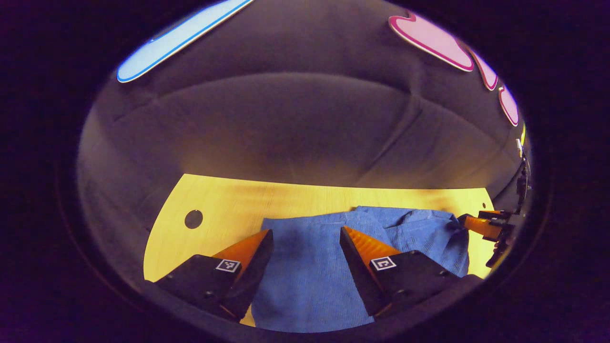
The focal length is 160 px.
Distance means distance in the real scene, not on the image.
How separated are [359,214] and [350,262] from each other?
18.4 centimetres

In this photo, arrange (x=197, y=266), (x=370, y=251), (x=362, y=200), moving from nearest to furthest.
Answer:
(x=197, y=266), (x=370, y=251), (x=362, y=200)

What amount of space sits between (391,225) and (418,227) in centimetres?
8.1

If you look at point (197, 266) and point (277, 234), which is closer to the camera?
point (197, 266)

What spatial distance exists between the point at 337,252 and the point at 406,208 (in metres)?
0.191

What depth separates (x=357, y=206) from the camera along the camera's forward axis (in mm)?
288

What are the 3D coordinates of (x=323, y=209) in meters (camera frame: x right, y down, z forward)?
(0.037, 0.077, 0.292)

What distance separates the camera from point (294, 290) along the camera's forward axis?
172mm

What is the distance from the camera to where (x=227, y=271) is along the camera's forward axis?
0.060 metres

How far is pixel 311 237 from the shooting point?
243mm

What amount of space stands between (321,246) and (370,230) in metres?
0.098

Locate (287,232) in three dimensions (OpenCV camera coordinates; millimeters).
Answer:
(-31, 112, 247)

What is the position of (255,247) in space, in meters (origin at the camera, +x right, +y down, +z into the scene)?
(-0.039, 0.064, 0.103)

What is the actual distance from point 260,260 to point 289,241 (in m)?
0.145

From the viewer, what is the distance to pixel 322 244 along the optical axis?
23.9 cm

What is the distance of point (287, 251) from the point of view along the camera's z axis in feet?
0.731

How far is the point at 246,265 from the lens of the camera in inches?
2.94

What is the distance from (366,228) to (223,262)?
0.832 ft

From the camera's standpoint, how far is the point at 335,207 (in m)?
0.296

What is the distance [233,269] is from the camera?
0.064 metres

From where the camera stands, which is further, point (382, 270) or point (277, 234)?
point (277, 234)

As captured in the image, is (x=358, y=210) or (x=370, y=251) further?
(x=358, y=210)

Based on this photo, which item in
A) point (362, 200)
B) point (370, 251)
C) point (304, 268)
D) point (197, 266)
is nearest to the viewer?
point (197, 266)
